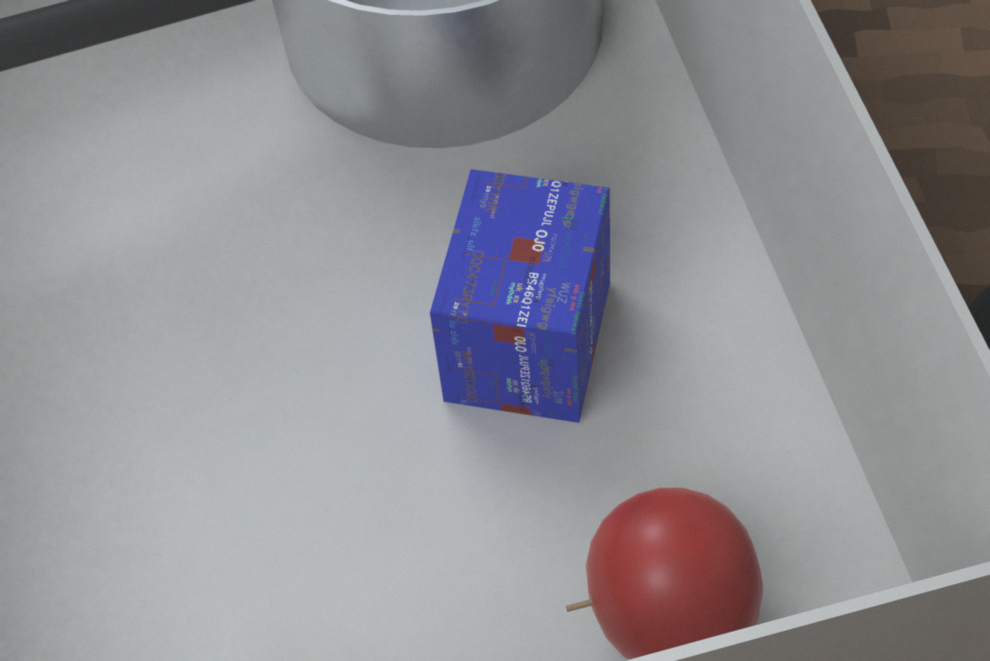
> How far does the camera sit from the box near (x=523, y=295)?
about 73.2 cm
> Could you work out the distance between pixel (x=506, y=241) and the box near (x=523, y=295)?
about 2.9 cm
> Distance of pixel (x=506, y=241) from camera < 40 cm? Answer yes or no.
no
> Is pixel (x=344, y=133) in front of pixel (x=767, y=79), as seen from the camera? Answer yes or no.
no
> depth from camera for pixel (x=314, y=301)
about 82.4 cm
> Depth of pixel (x=803, y=354) from the viewer?
about 79.3 cm
> Estimate the distance from the camera to pixel (x=15, y=385).
about 80.8 cm
